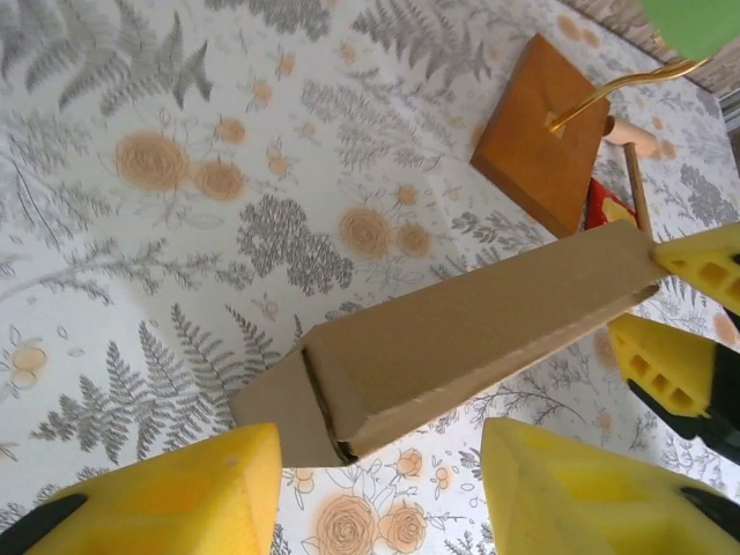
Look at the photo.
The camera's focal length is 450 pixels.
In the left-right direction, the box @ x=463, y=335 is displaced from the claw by 28 millimeters to the right.
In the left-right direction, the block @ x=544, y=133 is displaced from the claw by 163 millimeters to the right.
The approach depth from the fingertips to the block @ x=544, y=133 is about 388 millimeters.
